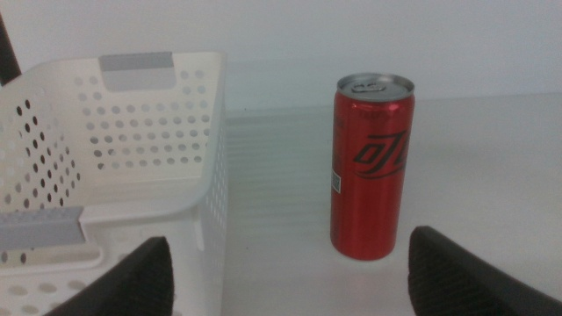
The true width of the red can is 0.05 metres.
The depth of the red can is 0.26 metres.
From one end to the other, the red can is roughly 0.15 metres.
